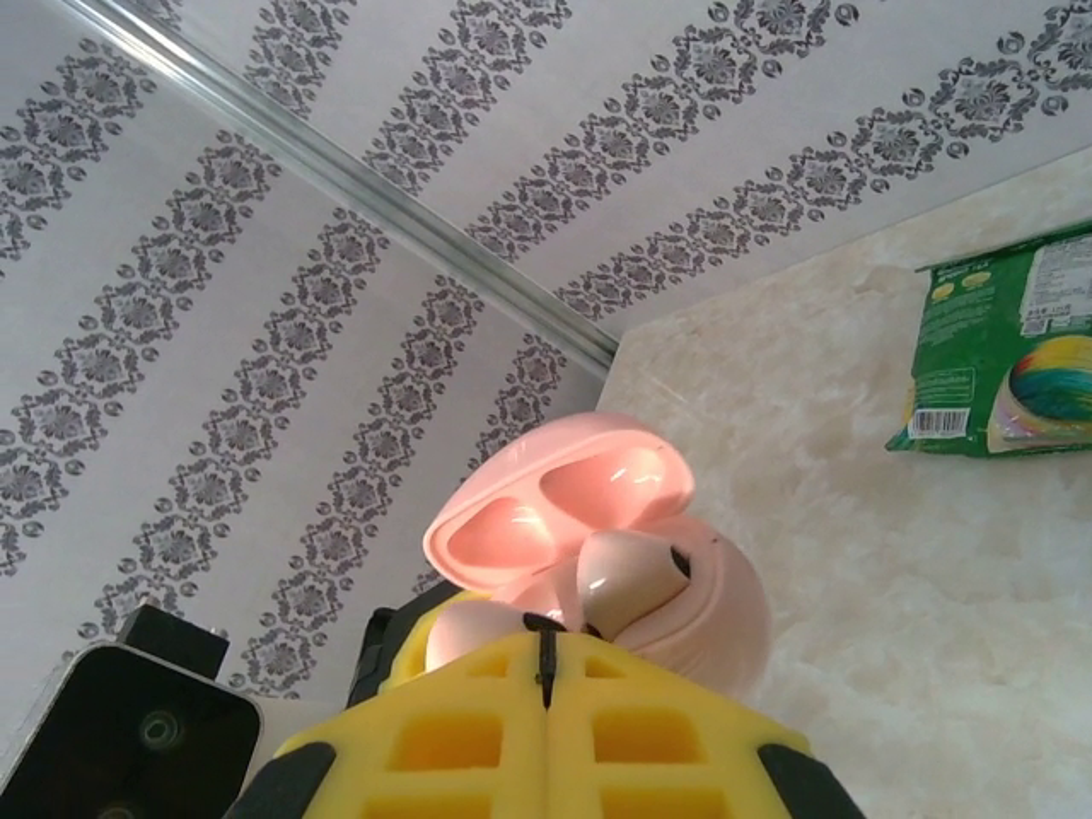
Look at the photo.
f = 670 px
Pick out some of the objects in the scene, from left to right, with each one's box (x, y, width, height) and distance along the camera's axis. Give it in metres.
- black smartphone: [0, 643, 261, 176]; 0.128 m
- pink earbud case: [425, 413, 346, 285]; 0.106 m
- pink earbud: [425, 601, 138, 71]; 0.098 m
- pink earbud: [577, 531, 112, 109]; 0.091 m
- green snack package: [887, 222, 205, 235]; 0.381 m

